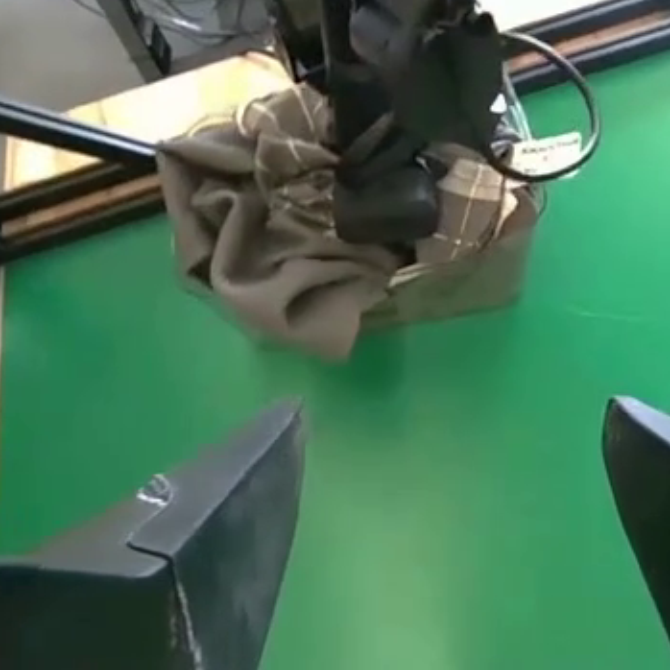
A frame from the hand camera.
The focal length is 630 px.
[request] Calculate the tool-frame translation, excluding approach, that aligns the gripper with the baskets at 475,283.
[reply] Go 3.5 cm to the right and 7.3 cm down.
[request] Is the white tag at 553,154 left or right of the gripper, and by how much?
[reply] 7.7 cm to the right, approximately.
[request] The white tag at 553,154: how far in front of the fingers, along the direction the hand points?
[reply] That'd be 30.3 cm.
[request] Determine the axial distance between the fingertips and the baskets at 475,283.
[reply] 34.1 cm along the approach axis.
